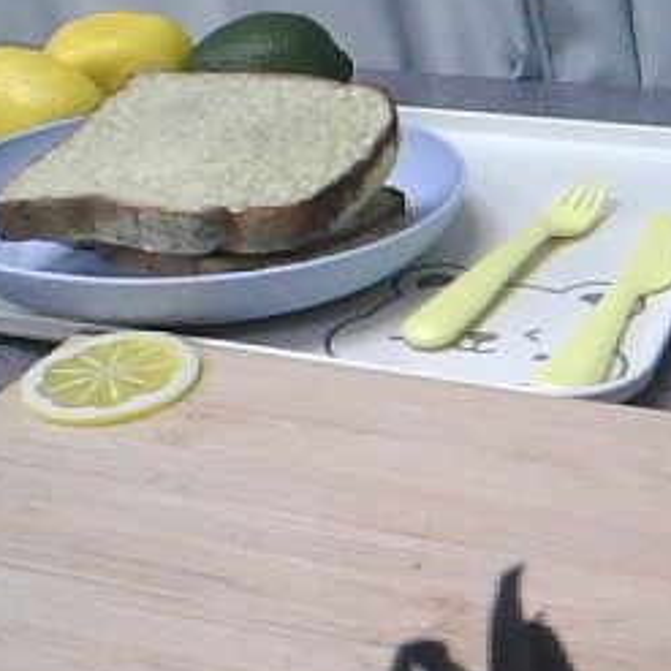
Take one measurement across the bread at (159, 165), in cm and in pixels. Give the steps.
Physical size ≈ 14.3 cm
Opposite edges: (31, 165), (392, 165)
Size in the image = 392 - 31 = 361 px
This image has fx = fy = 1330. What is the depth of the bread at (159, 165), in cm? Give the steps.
Distance = focal length × physical size / size in the image = 1330 × 14.3 / 361 = 52.7 cm
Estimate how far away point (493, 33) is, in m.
0.77
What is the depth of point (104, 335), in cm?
47.3
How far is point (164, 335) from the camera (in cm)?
47.0
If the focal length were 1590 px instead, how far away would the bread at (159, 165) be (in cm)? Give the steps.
Distance = focal length × physical size / size in the image = 1590 × 14.3 / 361 = 63.0 cm
